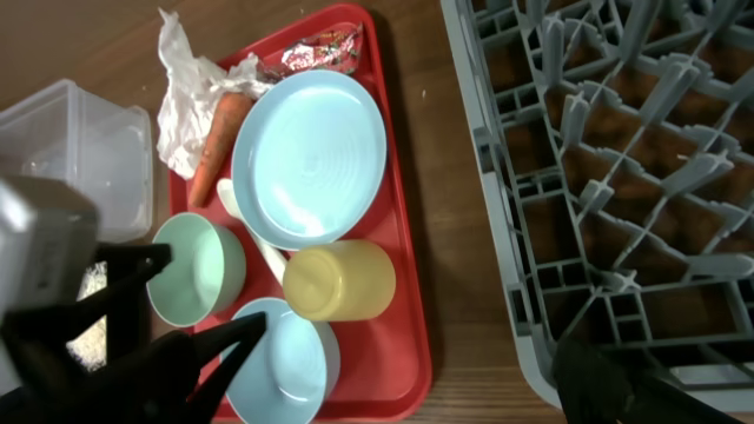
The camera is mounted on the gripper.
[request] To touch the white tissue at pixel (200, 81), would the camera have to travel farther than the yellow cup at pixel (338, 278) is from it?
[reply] Yes.
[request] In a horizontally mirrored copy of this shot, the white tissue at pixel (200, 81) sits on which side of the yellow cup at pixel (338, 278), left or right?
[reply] Right.
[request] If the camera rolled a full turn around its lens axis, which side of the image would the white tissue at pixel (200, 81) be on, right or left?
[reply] Left.
